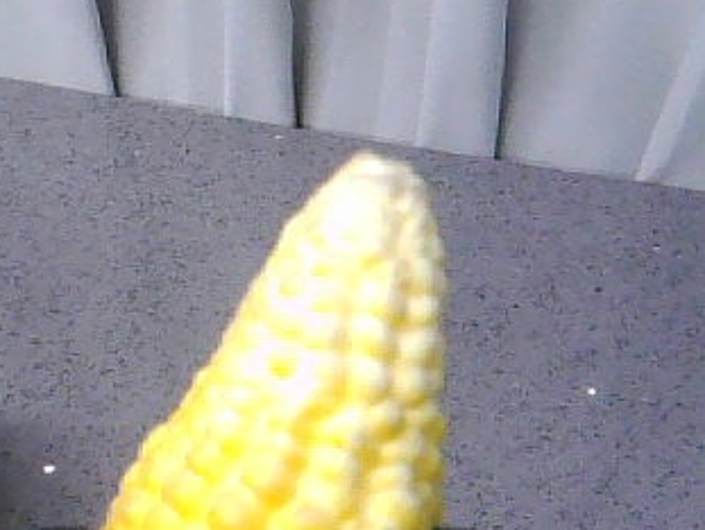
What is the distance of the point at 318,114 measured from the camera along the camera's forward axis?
71.8cm

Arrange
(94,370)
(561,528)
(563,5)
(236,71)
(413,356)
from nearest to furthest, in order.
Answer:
(413,356) → (561,528) → (94,370) → (563,5) → (236,71)

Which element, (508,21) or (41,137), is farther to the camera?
(41,137)

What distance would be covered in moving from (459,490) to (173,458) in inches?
18.33

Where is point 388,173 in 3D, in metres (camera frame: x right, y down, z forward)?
(0.004, -0.009, 0.115)

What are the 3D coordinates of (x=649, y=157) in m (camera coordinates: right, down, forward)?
(0.174, -0.063, 0.681)

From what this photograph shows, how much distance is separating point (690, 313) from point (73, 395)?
0.331 metres

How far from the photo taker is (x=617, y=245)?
0.652 metres

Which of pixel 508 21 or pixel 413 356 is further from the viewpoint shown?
pixel 508 21

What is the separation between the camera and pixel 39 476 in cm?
52.7

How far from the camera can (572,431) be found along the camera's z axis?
1.827ft

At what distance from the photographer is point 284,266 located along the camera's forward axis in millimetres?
109

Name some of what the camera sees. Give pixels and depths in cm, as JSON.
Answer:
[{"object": "tapered cob", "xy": [298, 501], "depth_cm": 7.7}]

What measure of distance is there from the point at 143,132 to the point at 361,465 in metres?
0.623

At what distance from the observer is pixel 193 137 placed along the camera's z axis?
0.712 metres

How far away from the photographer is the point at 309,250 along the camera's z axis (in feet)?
0.364

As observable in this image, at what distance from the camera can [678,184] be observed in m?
0.689

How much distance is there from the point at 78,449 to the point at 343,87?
28.8 cm
